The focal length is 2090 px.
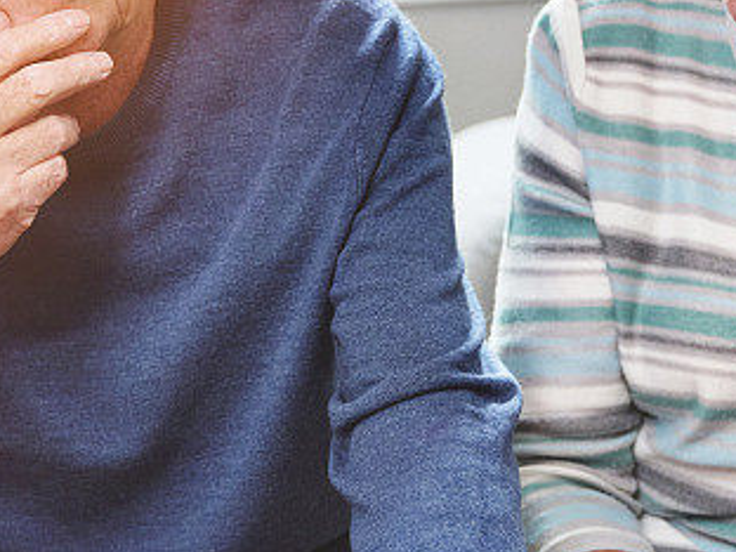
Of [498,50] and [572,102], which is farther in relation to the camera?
[498,50]

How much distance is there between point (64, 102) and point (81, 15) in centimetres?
11

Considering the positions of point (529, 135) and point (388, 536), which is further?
point (529, 135)

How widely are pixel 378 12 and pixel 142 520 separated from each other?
413mm

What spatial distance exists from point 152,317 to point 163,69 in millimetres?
181

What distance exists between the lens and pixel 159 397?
151cm

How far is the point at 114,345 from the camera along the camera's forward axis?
5.01 feet

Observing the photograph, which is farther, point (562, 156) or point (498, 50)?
point (498, 50)

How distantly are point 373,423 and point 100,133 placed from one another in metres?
0.29

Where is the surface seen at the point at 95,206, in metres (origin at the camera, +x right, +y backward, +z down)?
(-0.20, -1.53, -0.05)

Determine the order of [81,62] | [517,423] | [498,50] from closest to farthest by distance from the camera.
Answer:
[81,62], [517,423], [498,50]

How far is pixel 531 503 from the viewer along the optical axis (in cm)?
169

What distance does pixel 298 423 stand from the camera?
155 centimetres

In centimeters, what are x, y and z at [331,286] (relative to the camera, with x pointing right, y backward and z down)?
(-3, -153, 1)

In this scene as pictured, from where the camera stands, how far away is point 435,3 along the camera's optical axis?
2.82 meters

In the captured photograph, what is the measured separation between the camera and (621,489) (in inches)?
68.0

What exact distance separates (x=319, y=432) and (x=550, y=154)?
1.04 feet

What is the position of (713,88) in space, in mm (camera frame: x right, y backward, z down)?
(284, -1706, -154)

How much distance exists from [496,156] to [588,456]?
25.0 inches

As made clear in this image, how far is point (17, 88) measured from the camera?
135cm

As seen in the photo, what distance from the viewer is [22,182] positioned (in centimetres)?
134

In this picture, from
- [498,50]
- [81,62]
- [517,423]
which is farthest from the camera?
[498,50]

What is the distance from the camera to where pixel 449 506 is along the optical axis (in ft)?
4.61
